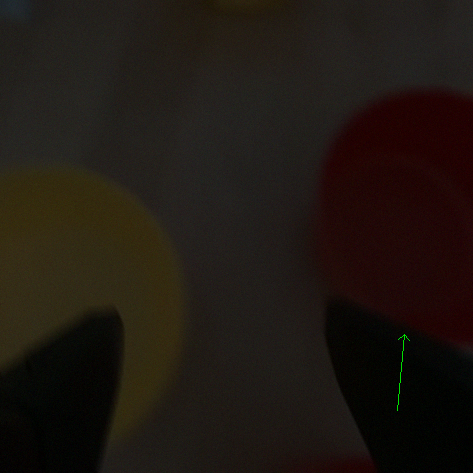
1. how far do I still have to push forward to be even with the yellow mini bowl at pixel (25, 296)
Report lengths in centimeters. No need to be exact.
Roughly 9 centimeters.
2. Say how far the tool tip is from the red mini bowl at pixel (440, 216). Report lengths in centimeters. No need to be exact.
Roughly 18 centimeters.
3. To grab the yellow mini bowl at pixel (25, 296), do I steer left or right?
Left.
